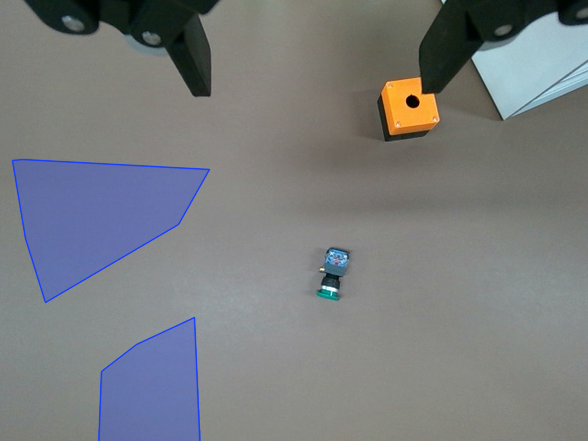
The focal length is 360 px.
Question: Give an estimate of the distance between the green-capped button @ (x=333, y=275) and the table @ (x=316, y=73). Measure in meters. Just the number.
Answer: 0.357

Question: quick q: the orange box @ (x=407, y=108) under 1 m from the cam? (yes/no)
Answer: Yes.

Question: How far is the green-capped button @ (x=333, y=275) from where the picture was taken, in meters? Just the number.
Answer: 0.563

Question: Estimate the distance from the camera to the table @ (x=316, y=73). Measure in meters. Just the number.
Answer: 0.633

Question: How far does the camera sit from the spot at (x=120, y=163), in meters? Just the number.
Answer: 0.607

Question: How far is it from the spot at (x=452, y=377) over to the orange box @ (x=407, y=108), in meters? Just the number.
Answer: 0.430

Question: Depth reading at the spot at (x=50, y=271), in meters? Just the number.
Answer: 0.580

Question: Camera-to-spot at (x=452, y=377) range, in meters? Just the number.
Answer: 0.559

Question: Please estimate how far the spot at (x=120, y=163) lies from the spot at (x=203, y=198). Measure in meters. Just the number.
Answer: 0.157

